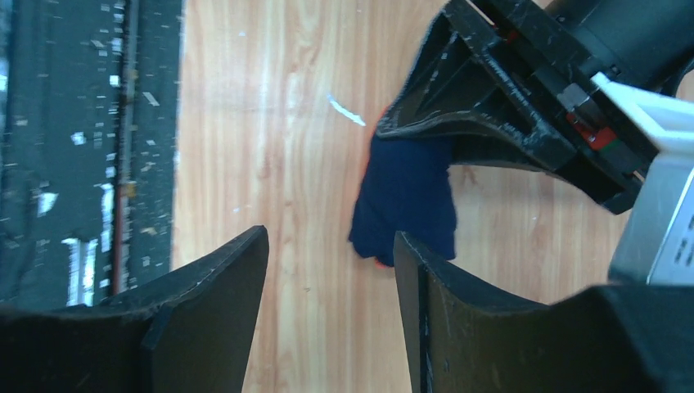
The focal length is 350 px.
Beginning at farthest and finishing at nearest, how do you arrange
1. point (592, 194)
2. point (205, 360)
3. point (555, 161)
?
point (592, 194) > point (555, 161) > point (205, 360)

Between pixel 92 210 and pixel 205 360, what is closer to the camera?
pixel 205 360

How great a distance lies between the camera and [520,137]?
12.4 cm

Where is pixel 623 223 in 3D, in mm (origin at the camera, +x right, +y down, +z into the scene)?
(220, 22, 273)

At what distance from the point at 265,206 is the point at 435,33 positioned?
146 millimetres

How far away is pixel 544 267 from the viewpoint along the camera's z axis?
263mm

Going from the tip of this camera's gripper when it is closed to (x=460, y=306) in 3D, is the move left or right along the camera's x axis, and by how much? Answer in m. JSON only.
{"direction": "right", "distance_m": 0.028}

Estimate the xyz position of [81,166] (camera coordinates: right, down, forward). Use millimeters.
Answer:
(-167, -18, 221)

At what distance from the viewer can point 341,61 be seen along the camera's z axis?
0.25m

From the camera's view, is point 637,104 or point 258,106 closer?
point 637,104

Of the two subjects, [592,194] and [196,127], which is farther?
[196,127]

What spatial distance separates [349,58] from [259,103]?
0.07m

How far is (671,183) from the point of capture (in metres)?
0.09

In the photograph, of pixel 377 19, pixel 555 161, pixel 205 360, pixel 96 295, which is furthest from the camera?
pixel 377 19

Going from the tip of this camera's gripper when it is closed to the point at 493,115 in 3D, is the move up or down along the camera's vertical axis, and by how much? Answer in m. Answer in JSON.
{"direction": "up", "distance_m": 0.049}

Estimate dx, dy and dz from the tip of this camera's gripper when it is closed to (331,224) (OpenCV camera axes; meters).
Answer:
(-0.003, 0.003, 0.092)

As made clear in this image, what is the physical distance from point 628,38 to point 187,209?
0.24m

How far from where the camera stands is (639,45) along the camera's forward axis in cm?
12.2

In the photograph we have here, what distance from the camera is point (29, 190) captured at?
215 mm

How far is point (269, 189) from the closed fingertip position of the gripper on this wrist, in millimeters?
100

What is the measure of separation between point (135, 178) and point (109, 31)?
96 millimetres

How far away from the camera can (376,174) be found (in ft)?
0.68

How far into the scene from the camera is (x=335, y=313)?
241mm

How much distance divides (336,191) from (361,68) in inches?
3.51

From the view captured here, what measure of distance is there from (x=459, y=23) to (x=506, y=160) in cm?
7.7

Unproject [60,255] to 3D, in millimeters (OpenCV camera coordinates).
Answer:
(-177, 38, 217)

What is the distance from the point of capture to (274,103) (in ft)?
0.78
